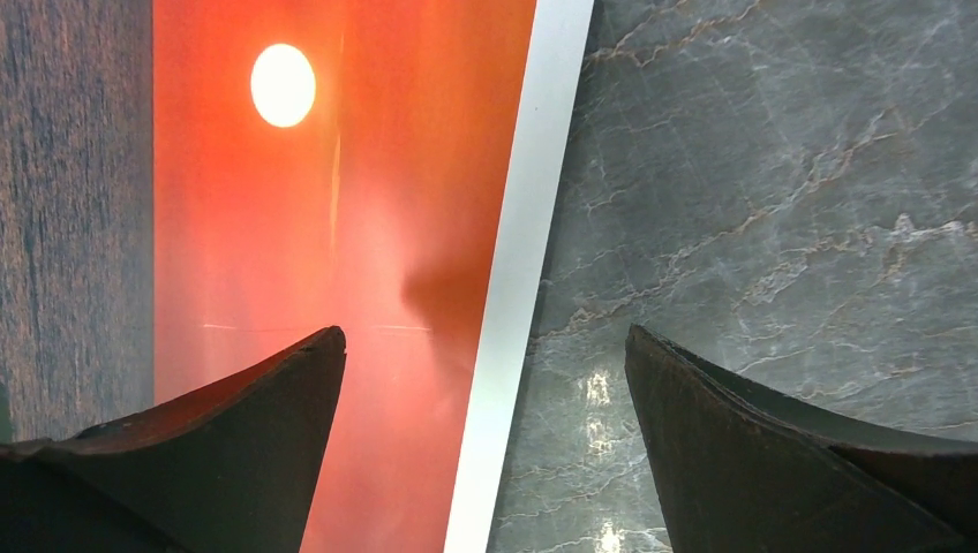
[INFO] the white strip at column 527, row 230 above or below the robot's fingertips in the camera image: above
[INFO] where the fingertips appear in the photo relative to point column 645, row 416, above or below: above
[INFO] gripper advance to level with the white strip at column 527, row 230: 4 cm
